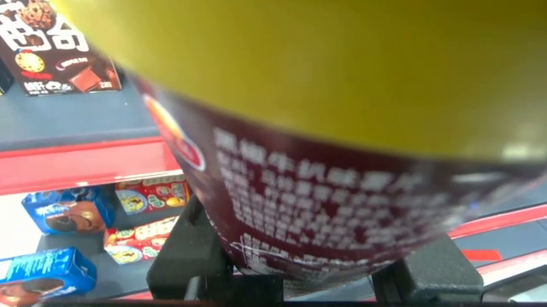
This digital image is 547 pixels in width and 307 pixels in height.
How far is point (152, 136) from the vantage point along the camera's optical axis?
27.1 cm

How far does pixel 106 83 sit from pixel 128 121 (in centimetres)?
5.6

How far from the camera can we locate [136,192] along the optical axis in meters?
0.563

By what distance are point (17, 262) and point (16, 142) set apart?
1.134ft

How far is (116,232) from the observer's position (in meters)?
0.531

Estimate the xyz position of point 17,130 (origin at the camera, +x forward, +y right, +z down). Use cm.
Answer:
(25.4, -23.1, -2.5)

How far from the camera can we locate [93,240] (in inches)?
22.68

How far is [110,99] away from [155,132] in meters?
0.070

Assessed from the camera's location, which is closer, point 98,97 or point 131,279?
point 98,97

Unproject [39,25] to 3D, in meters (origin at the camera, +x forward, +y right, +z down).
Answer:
(0.242, -0.200, -0.114)

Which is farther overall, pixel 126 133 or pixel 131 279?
pixel 131 279

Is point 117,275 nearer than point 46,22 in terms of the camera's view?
No

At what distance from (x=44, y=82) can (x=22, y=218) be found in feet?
1.460

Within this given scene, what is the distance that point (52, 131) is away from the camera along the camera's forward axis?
258 mm

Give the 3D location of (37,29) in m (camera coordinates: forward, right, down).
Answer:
(0.243, -0.204, -0.111)

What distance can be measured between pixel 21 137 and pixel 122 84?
0.104 metres

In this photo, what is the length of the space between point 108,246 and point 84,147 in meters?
0.341

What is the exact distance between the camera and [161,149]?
0.899ft

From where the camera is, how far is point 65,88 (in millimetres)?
286

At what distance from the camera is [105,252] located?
568 mm

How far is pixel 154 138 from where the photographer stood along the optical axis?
0.884 feet
